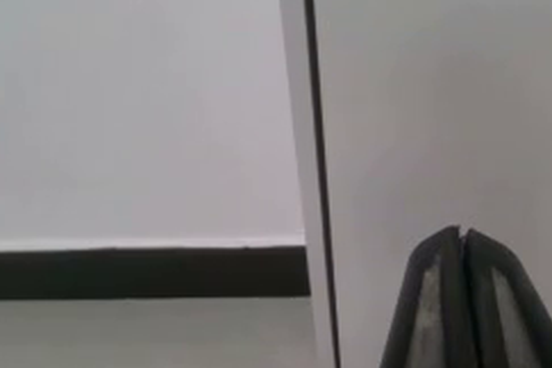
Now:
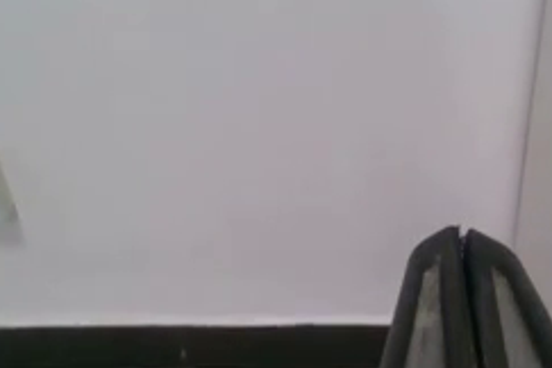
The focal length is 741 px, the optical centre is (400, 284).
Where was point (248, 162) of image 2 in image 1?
out of view
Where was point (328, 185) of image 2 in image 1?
[80, 80]
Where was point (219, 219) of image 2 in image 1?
out of view
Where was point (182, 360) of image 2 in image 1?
out of view
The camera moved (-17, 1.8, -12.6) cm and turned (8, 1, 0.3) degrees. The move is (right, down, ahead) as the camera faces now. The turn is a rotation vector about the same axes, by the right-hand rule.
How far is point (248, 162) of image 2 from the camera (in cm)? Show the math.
Same point in image 1: out of view, so can't triangulate
Depth ≈ 63.6 cm
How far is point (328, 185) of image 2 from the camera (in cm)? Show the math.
Same point in image 1: (80, 80)
Lens distortion: small
Without the rotation = (80, 80) rotated by (-8, -1, -0.3) degrees = (73, 188)
Disparity in x = 73 - 328 = -255 px
Pixels from centre = 73 - 400 = -327 px
Depth = (focal length · move right - pixels from centre · move ahead) / disparity = (741 · (-17) - (-327) · (-12.6)) / (-255) = (-12597 - 4120.2) / (-255) = -16717.2 / (-255) = 65.6 cm
